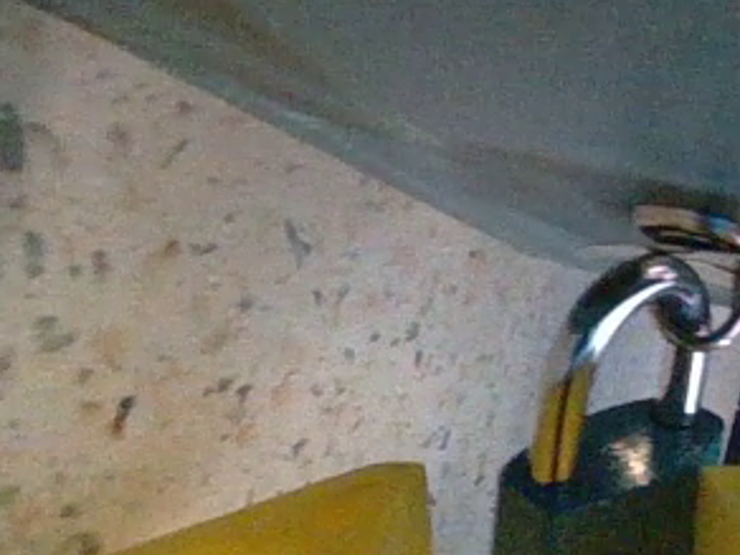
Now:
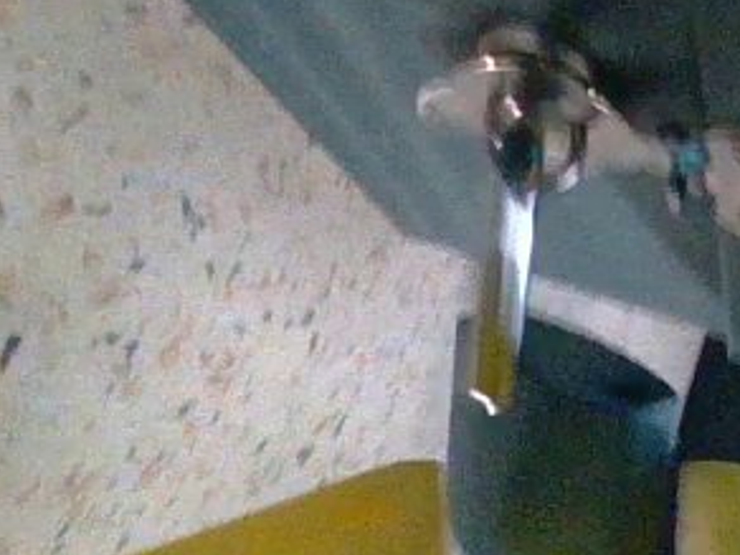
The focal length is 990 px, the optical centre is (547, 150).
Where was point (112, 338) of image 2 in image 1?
[225, 383]
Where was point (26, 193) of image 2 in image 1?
[129, 241]
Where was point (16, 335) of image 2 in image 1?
[129, 397]
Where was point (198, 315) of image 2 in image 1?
[309, 346]
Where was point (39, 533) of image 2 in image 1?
out of view
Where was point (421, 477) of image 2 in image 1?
on the gripper
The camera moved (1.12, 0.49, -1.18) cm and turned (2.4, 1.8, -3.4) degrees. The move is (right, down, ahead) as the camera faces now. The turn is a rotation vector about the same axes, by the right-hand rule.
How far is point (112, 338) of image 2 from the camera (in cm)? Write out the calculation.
Match in image 1: (225, 383)
Lens distortion: small
With the camera's turn undone = (225, 383) rotated by (-2.4, -1.8, 3.4) degrees = (172, 409)
Disparity in y = 409 - 338 = 71 px
Pixels from centre = 409 - 150 = 259 px
Depth = (focal length * move down - pixels from centre * move ahead) / disparity = (990 * 0.49 - 259 * (-1.18)) / 71 = (485.1 - (-305.62)) / 71 = 790.72 / 71 = 11.1 cm
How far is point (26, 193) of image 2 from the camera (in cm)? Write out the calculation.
Match in image 1: (129, 241)
Lens distortion: small
With the camera's turn undone = (129, 241) rotated by (-2.4, -1.8, 3.4) degrees = (84, 258)
Disparity in y = 258 - 193 = 65 px
Pixels from centre = 258 - 150 = 108 px
Depth = (focal length * move down - pixels from centre * move ahead) / disparity = (990 * 0.49 - 108 * (-1.18)) / 65 = (485.1 - (-127.44)) / 65 = 612.54 / 65 = 9.4 cm
